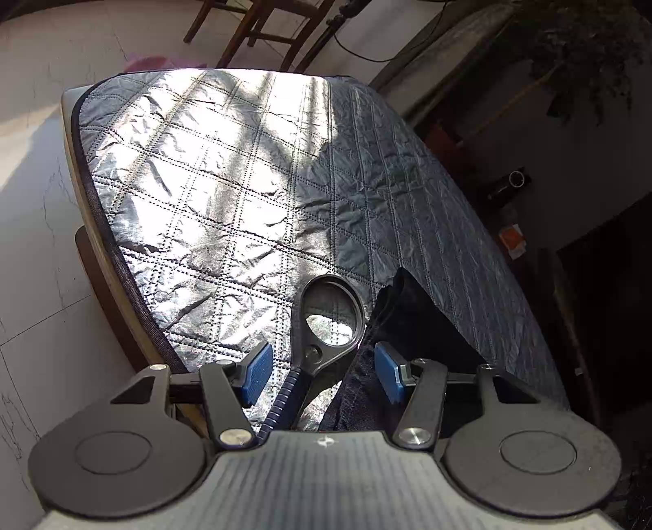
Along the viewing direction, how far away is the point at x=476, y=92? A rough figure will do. about 114 centimetres
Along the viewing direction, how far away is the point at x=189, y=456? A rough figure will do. about 5 centimetres
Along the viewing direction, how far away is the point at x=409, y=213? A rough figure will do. about 43 centimetres
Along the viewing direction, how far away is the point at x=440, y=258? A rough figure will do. about 43 centimetres
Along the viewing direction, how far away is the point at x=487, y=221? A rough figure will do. about 110 centimetres
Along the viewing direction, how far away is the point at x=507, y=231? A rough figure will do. about 109 centimetres
